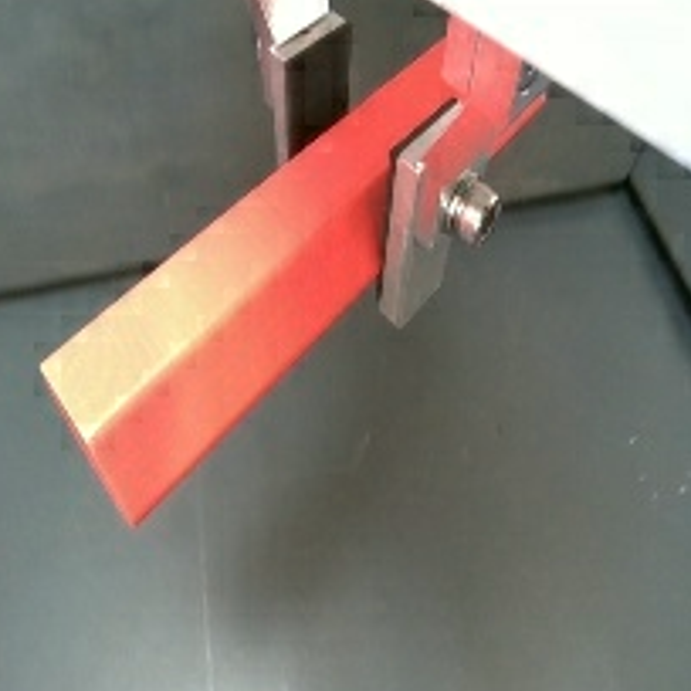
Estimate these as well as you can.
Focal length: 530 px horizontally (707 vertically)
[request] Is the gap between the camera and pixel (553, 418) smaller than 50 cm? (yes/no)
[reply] Yes
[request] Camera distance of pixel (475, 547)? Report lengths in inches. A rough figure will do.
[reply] About 9 in.
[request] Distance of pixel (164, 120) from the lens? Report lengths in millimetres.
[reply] It's roughly 257 mm from the lens.
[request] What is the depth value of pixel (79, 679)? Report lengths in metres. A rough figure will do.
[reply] Somewhere near 0.19 m.
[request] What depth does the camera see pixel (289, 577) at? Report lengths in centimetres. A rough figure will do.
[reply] Approximately 21 cm.
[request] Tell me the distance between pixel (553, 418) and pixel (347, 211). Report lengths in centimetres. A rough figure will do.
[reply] That's roughly 16 cm.
